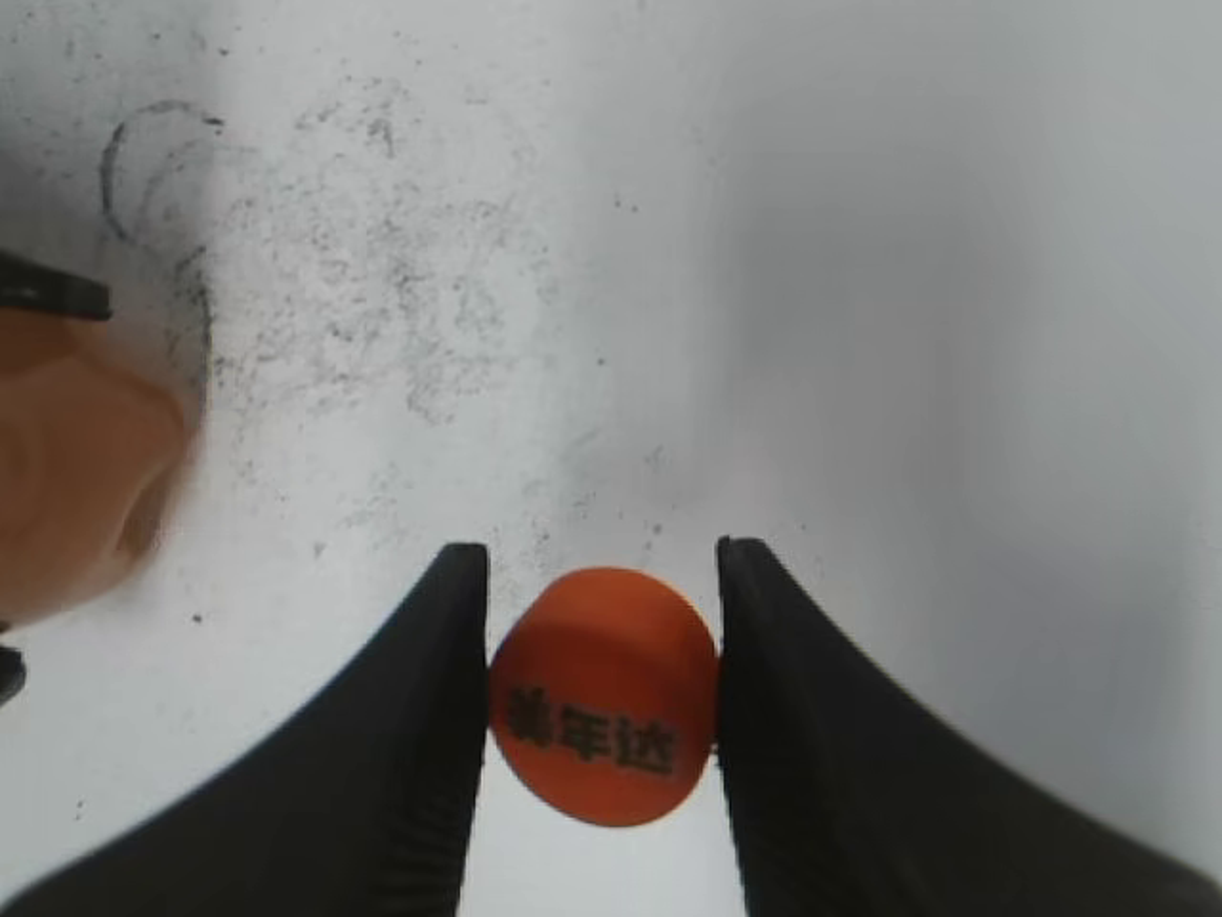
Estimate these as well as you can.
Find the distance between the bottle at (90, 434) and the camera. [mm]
163 mm, roughly.
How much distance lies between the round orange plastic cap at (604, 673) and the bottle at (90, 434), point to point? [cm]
It's about 11.0 cm.
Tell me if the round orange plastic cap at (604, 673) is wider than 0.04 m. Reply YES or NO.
NO
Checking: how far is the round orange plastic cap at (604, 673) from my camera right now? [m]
It's about 0.104 m away.
